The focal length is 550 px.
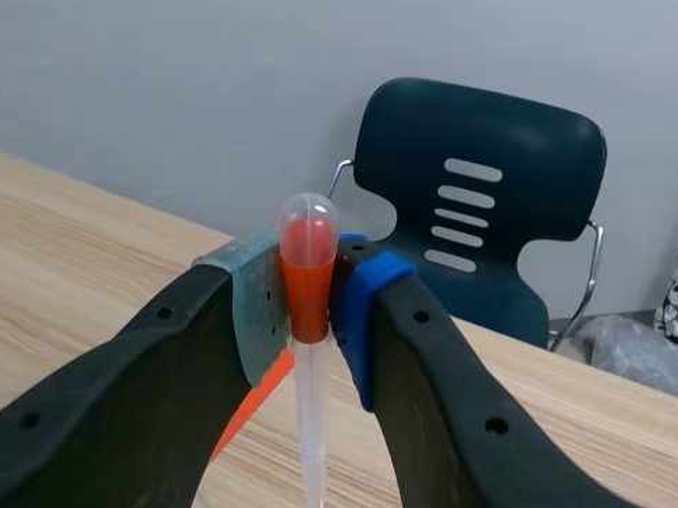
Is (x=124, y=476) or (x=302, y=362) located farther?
(x=302, y=362)

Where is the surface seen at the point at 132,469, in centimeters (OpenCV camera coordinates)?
(-2.7, 2.8, 7.2)

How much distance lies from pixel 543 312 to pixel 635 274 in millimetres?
690

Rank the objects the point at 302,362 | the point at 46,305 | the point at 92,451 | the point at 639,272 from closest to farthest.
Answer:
the point at 92,451 < the point at 302,362 < the point at 46,305 < the point at 639,272

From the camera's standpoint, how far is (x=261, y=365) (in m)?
0.107

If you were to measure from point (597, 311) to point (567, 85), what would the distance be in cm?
76.1

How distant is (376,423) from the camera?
0.396 m

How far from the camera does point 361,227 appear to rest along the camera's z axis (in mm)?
1234

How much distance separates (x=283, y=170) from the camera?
1.166 metres

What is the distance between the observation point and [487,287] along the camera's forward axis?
3.530 feet

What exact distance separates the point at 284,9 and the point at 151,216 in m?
0.552

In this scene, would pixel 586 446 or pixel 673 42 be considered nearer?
pixel 586 446

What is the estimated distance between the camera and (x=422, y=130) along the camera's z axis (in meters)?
1.000

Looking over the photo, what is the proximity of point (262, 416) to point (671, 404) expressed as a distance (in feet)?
1.097

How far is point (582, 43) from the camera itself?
1094 millimetres

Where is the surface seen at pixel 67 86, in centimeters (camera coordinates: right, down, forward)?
(-49.4, -30.5, 99.6)

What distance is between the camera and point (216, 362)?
92 mm
